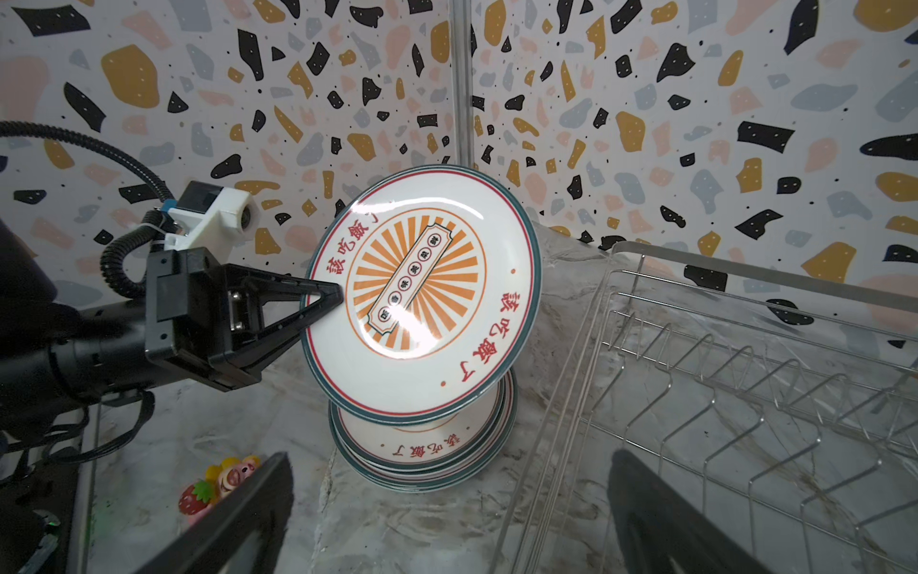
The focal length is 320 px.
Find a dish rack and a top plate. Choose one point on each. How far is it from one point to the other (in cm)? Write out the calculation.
Dish rack: pixel (760, 399), depth: about 34.3 cm
Top plate: pixel (428, 252), depth: about 24.4 cm
Offset in the image plane: about 37.4 cm
Depth offset = 34.3 - 24.4 = 9.9 cm
Distance = sqrt(offset in the image plane^2 + depth offset^2) = sqrt(37.4^2 + 9.9^2) = 38.7 cm
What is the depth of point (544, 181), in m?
0.663
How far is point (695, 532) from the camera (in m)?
0.064
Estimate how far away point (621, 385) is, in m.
0.367
